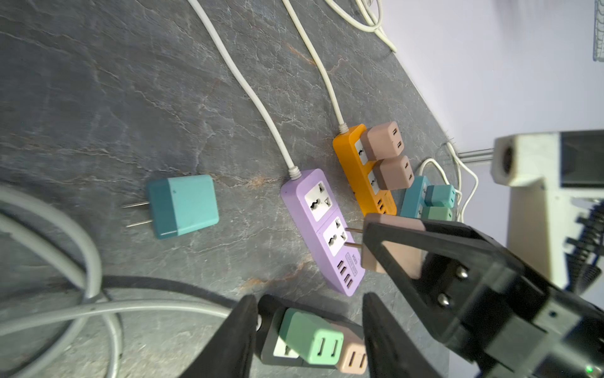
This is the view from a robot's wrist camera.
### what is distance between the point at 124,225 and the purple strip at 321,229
approx. 18.1 centimetres

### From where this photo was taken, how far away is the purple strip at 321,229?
approx. 24.9 centimetres

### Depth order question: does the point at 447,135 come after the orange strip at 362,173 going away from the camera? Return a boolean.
true

